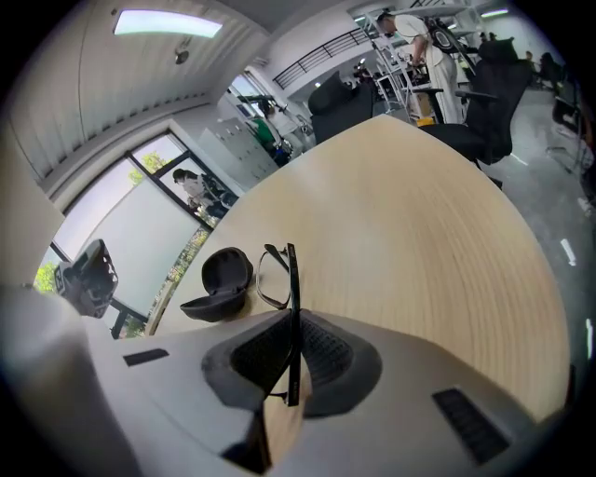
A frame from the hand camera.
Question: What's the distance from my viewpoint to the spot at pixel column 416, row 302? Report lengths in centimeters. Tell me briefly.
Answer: Somewhere near 8.3 centimeters.

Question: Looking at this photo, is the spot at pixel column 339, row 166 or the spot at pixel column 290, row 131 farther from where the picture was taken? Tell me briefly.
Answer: The spot at pixel column 290, row 131.

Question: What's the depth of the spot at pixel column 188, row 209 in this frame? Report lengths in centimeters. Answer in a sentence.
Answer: It's about 197.4 centimeters away.

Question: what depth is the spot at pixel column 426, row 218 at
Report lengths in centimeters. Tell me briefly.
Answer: Roughly 11.5 centimeters.

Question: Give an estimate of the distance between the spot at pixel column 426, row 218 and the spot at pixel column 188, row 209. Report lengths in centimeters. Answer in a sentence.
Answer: It comes to 271.3 centimeters.

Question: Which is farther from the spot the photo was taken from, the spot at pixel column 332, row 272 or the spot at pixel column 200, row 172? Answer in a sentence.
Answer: The spot at pixel column 200, row 172 is deeper.

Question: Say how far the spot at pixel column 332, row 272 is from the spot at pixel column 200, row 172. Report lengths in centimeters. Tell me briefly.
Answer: Somewhere around 307.4 centimeters.

